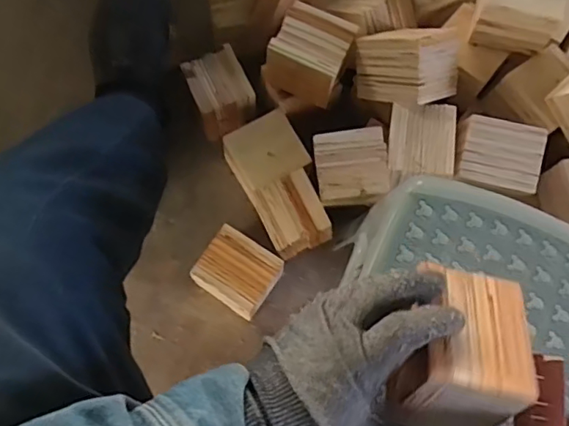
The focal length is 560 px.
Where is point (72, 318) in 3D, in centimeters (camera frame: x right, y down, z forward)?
(-14.7, 7.3, 38.8)

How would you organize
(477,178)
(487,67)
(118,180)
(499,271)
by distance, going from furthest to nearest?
(487,67), (477,178), (118,180), (499,271)

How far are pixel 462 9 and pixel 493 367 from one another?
567mm

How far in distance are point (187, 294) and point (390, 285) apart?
19.67 inches

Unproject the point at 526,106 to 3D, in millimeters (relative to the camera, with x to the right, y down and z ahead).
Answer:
(324, -143, 753)

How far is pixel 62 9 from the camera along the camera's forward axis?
103.8 centimetres

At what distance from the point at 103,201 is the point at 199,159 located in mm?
397

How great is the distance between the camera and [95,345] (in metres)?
0.397

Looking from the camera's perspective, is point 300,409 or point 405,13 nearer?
point 300,409

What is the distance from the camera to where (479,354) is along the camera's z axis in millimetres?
386

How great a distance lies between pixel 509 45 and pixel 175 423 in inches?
26.36

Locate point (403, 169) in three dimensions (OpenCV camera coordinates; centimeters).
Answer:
(14.6, -5.3, 68.8)

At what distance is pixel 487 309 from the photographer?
411 millimetres

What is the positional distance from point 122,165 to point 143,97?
230mm

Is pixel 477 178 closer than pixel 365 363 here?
No

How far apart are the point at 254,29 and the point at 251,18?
16 millimetres

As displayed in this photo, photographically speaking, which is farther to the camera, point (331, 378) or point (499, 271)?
point (499, 271)

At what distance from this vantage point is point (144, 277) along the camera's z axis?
83.3cm

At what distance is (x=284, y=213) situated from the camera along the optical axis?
751mm

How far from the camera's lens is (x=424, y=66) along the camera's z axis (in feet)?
2.259

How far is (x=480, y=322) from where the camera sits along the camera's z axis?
404mm

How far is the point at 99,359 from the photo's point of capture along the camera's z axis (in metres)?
0.395

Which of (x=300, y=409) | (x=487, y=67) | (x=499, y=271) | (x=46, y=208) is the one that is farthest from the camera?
(x=487, y=67)
